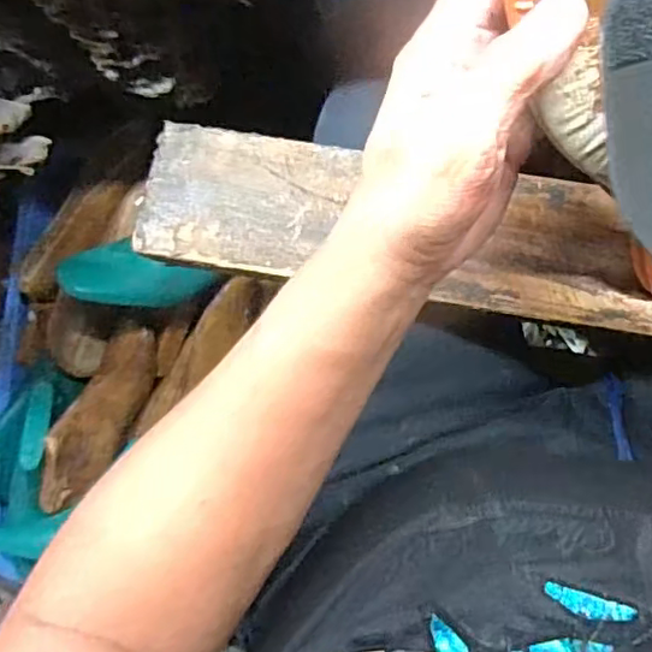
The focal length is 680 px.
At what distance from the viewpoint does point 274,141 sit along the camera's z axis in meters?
0.435

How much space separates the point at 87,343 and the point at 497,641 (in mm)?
595

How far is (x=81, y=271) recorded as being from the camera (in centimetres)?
65.8

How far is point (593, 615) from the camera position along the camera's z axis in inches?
11.12

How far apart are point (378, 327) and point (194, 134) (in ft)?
0.734

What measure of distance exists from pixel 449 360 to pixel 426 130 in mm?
273

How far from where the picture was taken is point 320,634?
0.303m

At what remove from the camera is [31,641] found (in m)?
0.319

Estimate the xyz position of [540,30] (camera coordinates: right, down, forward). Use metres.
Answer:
(0.079, -0.109, 0.224)

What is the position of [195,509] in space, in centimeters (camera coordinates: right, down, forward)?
(-5.0, 7.2, 31.2)

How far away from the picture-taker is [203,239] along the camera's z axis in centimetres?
43.4

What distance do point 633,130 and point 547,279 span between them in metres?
0.195

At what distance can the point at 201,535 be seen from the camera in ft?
1.042

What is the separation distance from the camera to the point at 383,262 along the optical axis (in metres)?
0.268

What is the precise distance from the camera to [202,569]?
0.326 m

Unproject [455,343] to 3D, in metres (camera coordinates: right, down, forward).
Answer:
(0.099, 0.008, 0.497)
